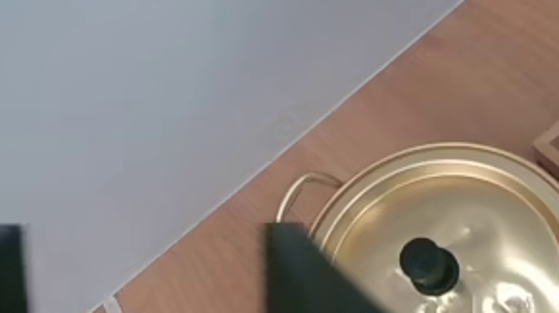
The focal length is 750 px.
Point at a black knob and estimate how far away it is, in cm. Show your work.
Pixel: (427, 262)
Opposite edges: (407, 243), (450, 287)
Size in pixels = √((450 - 407)² + (287 - 243)²) = 62 px
Actual size ≈ 3.4 cm
Depth = focal length · actual size / size in pixels = 750 · 3.4 / 62 = 41.1 cm
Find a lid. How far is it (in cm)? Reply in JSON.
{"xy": [452, 233], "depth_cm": 42.2}
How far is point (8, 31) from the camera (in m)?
0.440
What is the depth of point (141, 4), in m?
0.472
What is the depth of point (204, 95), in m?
0.539
